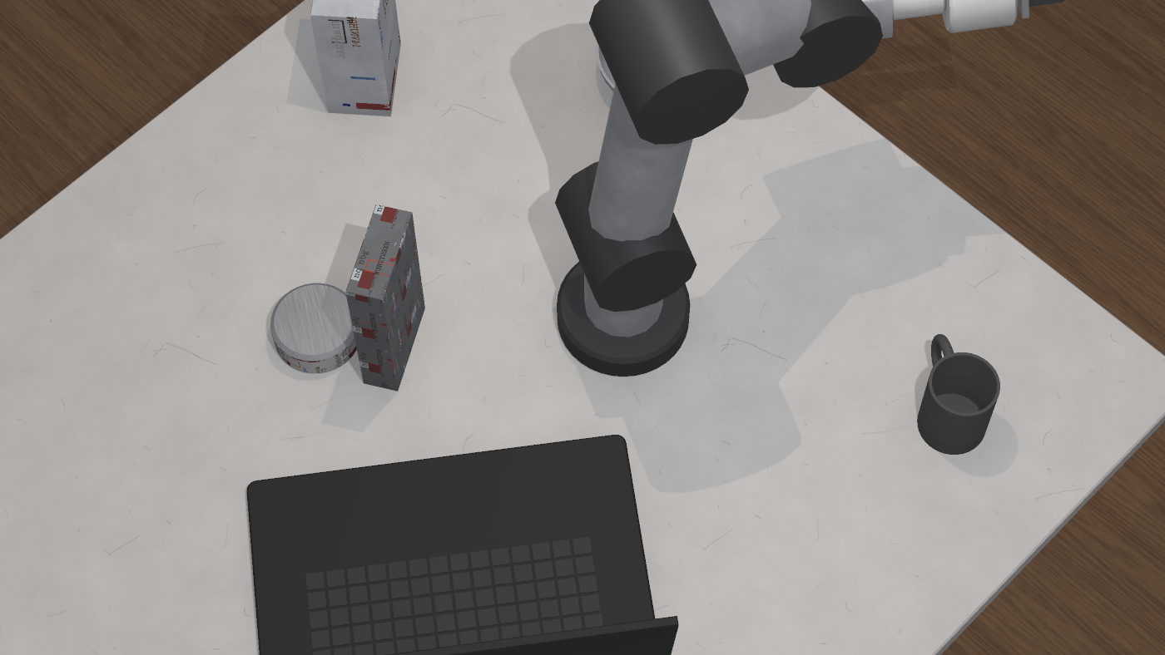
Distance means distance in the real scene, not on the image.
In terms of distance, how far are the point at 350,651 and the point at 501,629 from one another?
0.450 ft

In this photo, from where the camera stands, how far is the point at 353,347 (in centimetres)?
220.4

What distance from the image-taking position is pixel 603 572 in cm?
210.1

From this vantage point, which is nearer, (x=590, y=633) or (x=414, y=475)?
(x=590, y=633)

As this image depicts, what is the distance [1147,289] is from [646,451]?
1.371 m

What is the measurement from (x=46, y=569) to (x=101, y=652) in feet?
0.326

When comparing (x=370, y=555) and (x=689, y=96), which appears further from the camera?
(x=370, y=555)

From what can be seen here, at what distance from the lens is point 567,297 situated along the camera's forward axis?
7.250 feet

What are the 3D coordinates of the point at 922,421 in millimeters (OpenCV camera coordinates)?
(321, 89, 2159)

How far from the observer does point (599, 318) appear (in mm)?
2174

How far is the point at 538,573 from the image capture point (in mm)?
2099

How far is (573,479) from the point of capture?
214.5 centimetres

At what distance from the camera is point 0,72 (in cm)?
348.6

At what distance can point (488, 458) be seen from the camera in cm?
215.5

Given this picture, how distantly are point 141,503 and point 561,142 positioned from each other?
0.560 m

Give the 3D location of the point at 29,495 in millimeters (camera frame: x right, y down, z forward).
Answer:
(-520, 159, 2152)
